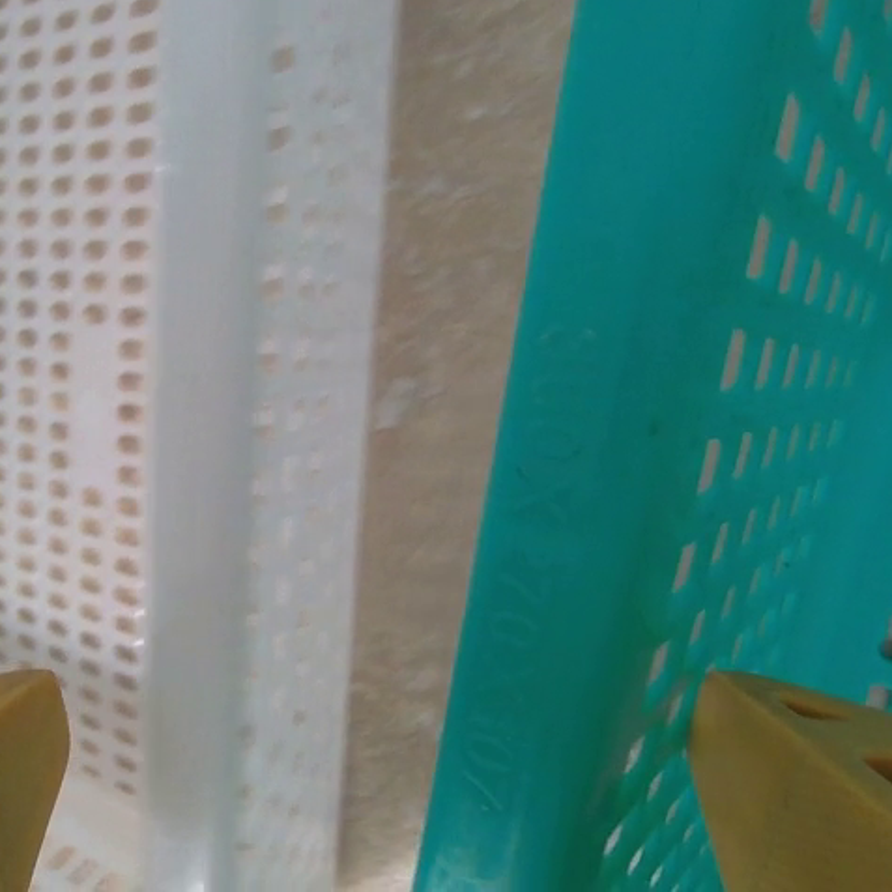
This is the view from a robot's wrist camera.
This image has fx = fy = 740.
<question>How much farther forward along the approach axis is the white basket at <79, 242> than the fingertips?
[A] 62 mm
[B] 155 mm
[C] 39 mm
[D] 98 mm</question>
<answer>B</answer>
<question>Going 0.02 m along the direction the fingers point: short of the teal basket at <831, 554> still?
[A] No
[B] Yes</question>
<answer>B</answer>
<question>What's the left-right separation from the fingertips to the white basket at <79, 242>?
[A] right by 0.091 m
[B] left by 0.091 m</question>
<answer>B</answer>
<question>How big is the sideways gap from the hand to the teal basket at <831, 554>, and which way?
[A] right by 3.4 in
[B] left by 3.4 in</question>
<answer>A</answer>
